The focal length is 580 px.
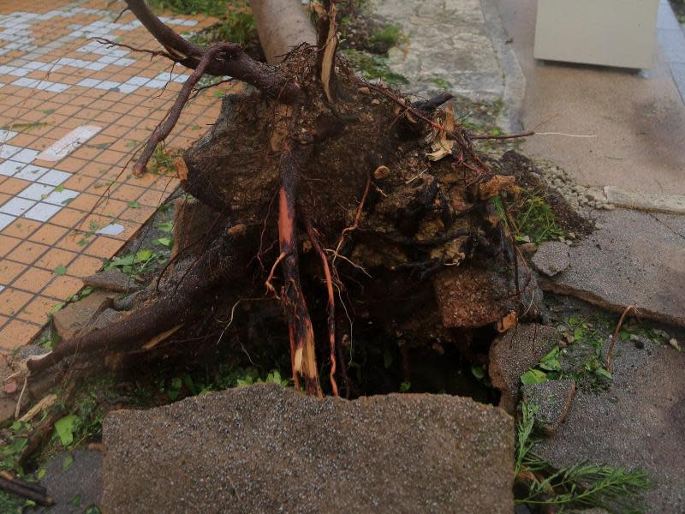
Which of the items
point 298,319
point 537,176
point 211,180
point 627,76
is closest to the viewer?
point 298,319

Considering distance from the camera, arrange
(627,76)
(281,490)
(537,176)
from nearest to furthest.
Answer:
(281,490) < (537,176) < (627,76)

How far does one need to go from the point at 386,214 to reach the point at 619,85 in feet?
12.5

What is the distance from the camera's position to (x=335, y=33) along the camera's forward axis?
2205mm

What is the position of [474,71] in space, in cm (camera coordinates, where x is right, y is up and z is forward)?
(119, 167, 527)

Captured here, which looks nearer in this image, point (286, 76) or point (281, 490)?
point (281, 490)

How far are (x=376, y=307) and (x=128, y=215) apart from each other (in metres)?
1.98

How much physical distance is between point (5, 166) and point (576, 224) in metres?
3.93

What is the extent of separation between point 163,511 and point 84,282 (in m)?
1.95

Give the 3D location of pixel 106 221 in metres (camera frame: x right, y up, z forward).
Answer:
(-1.53, 0.23, 3.78)

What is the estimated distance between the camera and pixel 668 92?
5.12 metres

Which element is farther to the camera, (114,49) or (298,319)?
(114,49)

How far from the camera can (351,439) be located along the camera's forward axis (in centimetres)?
170

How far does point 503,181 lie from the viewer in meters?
2.46

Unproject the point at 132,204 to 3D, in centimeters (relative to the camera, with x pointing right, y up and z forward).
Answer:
(-141, 35, 391)

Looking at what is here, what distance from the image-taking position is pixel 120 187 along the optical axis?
4059 millimetres

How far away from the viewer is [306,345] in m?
2.01

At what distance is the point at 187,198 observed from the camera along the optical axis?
291 centimetres

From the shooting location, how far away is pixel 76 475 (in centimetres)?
226

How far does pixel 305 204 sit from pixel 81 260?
1.77 m

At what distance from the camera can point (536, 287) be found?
2723mm

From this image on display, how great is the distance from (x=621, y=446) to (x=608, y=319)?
29.6 inches

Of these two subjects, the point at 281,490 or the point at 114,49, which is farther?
the point at 114,49
